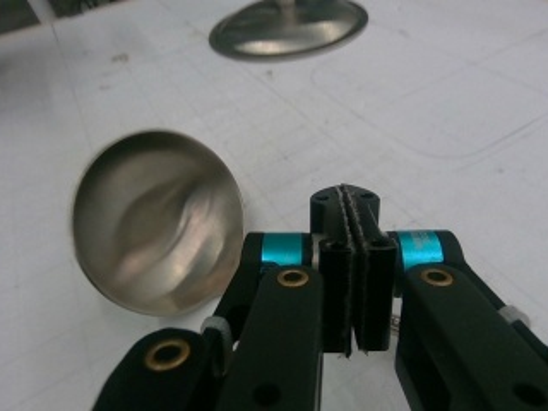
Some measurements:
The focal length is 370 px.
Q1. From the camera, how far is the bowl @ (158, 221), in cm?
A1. 14.4 centimetres.

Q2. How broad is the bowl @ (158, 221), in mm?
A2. 61 millimetres.

